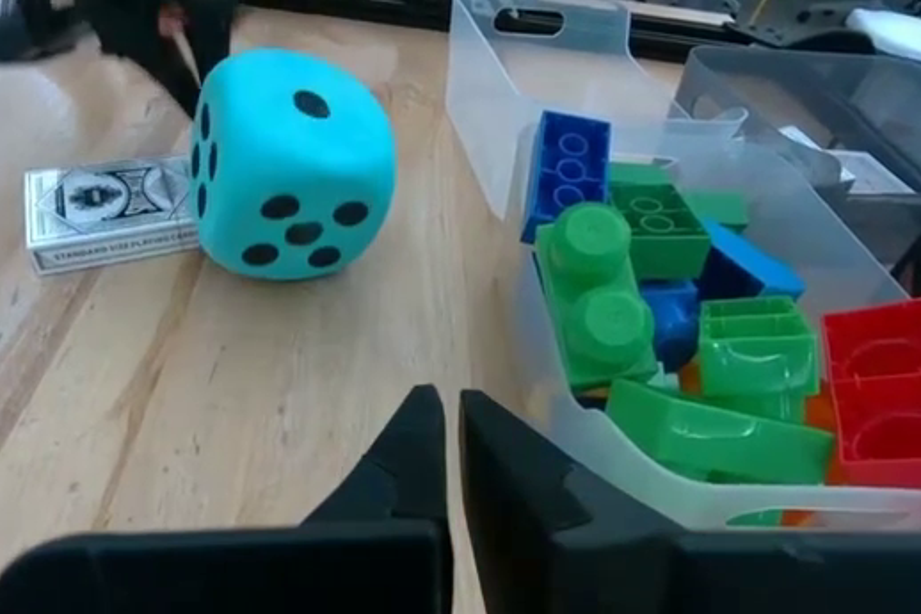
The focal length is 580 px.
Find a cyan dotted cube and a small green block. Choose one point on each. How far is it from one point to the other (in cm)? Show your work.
Cyan dotted cube: at (294, 139), depth: about 22.7 cm
Small green block: at (669, 235), depth: about 22.6 cm
Offset across the image: about 15.3 cm
Depth offset = 22.7 - 22.6 = 0.1 cm
Straight-line distance = sqrt(offset across the image^2 + depth offset^2) = sqrt(15.3^2 + 0.1^2) = 15.3 cm
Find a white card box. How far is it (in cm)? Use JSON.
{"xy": [107, 210], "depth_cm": 29.4}
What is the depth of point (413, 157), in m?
0.399
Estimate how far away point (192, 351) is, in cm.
26.2
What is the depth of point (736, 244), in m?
0.256
